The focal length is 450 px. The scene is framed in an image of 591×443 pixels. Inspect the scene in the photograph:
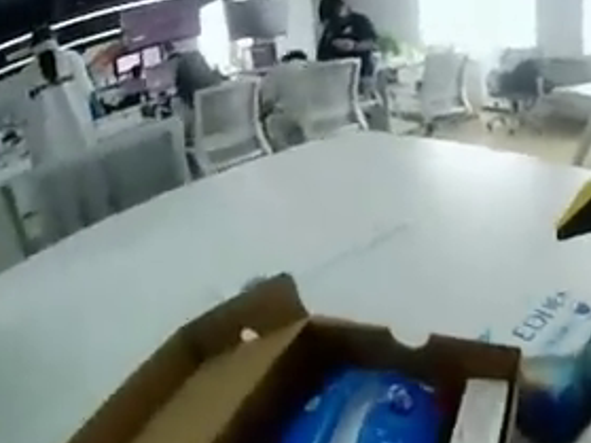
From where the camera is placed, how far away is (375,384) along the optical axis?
0.28 m

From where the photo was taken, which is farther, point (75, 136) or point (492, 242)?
point (75, 136)

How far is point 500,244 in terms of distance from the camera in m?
0.55

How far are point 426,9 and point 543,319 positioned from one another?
5.69 m

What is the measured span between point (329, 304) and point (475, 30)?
16.998 ft

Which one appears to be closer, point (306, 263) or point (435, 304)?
point (435, 304)

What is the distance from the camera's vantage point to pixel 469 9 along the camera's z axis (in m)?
4.64

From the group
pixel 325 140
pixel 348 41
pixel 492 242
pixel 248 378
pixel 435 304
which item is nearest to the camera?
pixel 248 378

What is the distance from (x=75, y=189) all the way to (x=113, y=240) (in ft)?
1.03

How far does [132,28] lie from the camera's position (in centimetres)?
293.2

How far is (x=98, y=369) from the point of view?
462 mm

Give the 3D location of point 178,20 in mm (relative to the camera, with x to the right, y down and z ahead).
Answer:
(-947, -1532, 3101)

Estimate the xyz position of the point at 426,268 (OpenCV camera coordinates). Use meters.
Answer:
(0.159, 0.055, 0.527)

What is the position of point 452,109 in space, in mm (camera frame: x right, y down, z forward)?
(1243, -971, 3507)

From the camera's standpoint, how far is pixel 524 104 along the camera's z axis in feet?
13.35

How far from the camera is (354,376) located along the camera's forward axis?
294mm

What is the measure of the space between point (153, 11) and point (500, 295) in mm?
3318

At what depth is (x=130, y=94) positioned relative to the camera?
480.6 centimetres

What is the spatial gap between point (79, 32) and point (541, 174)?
22.195 ft

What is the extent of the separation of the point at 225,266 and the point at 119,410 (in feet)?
1.05

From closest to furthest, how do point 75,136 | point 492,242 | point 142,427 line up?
point 142,427
point 492,242
point 75,136

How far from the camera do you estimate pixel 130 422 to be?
1.077 ft

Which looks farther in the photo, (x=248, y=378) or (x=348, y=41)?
(x=348, y=41)
